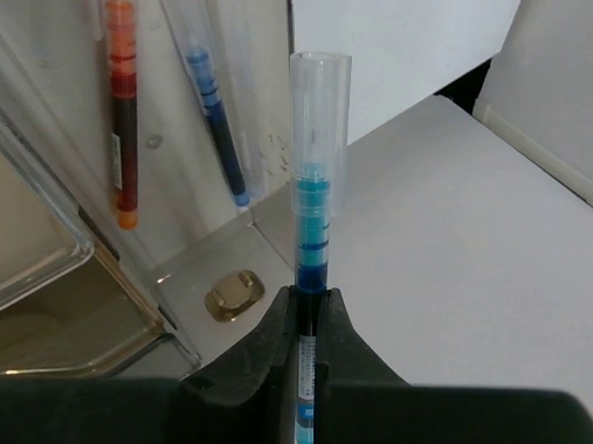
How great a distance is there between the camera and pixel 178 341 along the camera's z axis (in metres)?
0.21

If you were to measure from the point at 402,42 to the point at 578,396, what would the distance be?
10.04 inches

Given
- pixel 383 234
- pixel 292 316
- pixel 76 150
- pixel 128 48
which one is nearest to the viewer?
pixel 292 316

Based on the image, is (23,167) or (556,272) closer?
(23,167)

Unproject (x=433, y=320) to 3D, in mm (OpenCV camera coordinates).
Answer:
(97, 70, 319)

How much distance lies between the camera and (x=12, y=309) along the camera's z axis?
219 mm

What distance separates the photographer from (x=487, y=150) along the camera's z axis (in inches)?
15.66

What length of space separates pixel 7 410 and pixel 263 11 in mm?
192

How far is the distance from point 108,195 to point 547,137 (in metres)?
0.34

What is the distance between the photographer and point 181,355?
23.4cm

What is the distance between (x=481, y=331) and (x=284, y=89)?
0.21m

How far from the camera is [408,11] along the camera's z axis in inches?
10.12

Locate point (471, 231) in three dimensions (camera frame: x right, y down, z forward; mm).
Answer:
(139, 8, 355)

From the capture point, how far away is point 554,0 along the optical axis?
0.31 m

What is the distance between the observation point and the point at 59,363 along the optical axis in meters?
0.20

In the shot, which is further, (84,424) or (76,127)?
(76,127)

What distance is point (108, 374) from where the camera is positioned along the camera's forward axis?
198mm

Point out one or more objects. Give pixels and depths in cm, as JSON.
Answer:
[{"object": "blue pen", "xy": [318, 207], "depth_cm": 12.1}]
